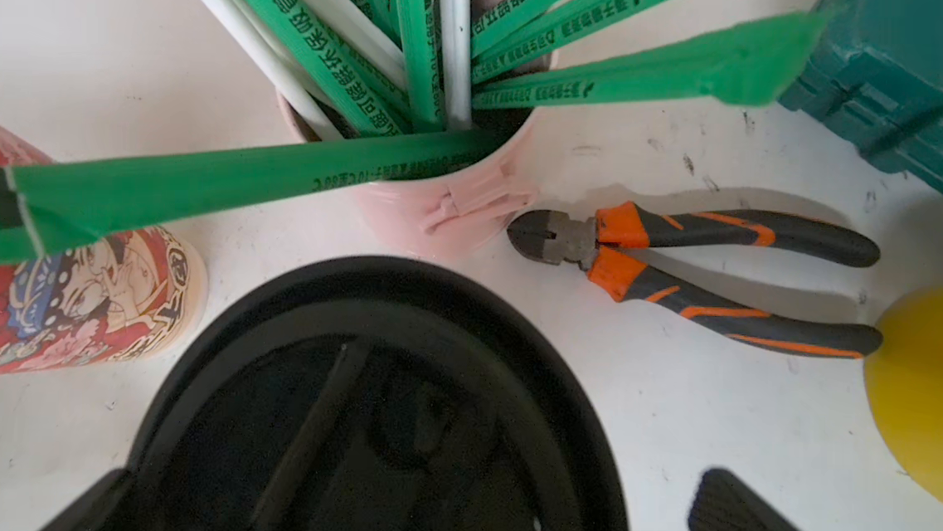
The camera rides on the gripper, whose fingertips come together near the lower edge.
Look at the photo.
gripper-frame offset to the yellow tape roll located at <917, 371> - Right by 8 inches; down by 3 inches; forward by 4 inches.
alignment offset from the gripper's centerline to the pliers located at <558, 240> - Right by 3 inches; down by 2 inches.
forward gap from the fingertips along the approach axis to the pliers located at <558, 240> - 6 inches.
